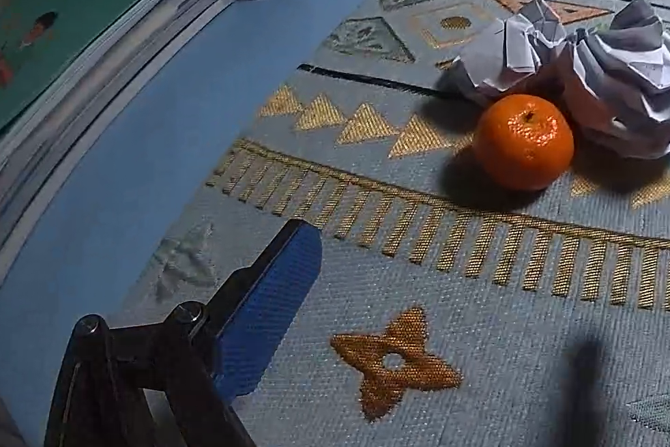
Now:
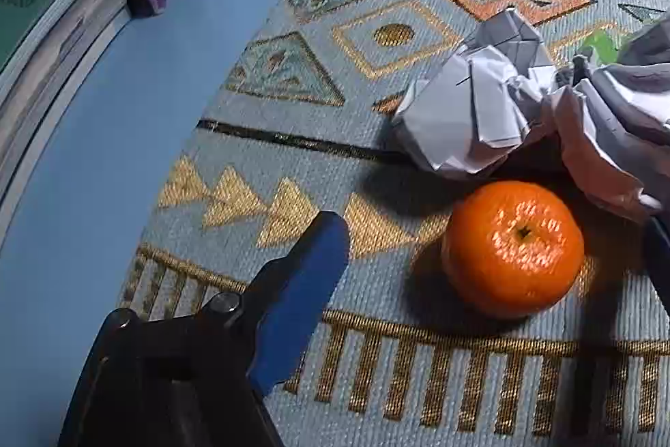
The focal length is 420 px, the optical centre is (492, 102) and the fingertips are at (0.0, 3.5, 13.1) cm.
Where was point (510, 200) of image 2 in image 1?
[522, 101]
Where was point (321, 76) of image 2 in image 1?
[398, 44]
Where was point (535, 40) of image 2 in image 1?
[555, 20]
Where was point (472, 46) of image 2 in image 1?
[509, 17]
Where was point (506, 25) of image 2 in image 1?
[535, 9]
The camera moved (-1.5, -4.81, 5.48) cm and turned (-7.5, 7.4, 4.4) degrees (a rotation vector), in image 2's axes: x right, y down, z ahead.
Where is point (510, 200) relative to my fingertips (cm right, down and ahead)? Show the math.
In image 1: (522, 101)
Lens distortion: small
Corrected for the turn = (522, 101) rotated by (7.5, -7.4, -4.4) degrees = (465, 45)
Parallax in y = 45 − 200 = -155 px
Pixels from centre = 45 − 102 = -57 px
Depth = (focal length × move down − pixels from centre × move ahead) ÷ parallax = (420 × (-4.81) − (-57) × 5.48) ÷ (-155) = (-2020.2 − (-312.36)) ÷ (-155) = -1707.84 ÷ (-155) = 11.0 cm
Right of the camera = (x − centre x) × depth ÷ focal length = (510 − 492) × 11.0 ÷ 420 = 0.5 cm
Down from the camera = (y − centre y) × depth ÷ focal length = (200 − 102) × 11.0 ÷ 420 = 2.6 cm
From the fingertips = (right, down, depth) − fingertips = (0.5, 2.6, 11.0) − (0.0, 3.5, 13.1) = (0.5, -0.9, -2.1) cm
If I closed now, would that point be between the fingertips? maybe
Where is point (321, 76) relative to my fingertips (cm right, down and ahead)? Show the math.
In image 1: (398, 44)
Lens distortion: small
Corrected for the turn = (398, 44) rotated by (7.5, -7.4, -4.4) degrees = (329, -7)
Parallax in y = -7 − 76 = -83 px
Pixels from centre = -7 − 102 = -109 px
Depth = (focal length × move down − pixels from centre × move ahead) ÷ parallax = (420 × (-4.81) − (-109) × 5.48) ÷ (-83) = (-2020.2 − (-597.32)) ÷ (-83) = -1422.88 ÷ (-83) = 17.1 cm
Right of the camera ≈ -7.4 cm
Down from the camera ≈ -1.2 cm
From the fingertips = (right, down, depth) − fingertips = (-7.4, -1.2, 17.1) − (0.0, 3.5, 13.1) = (-7.4, -4.7, 4.0) cm
If I closed now, would that point be between the fingertips? no
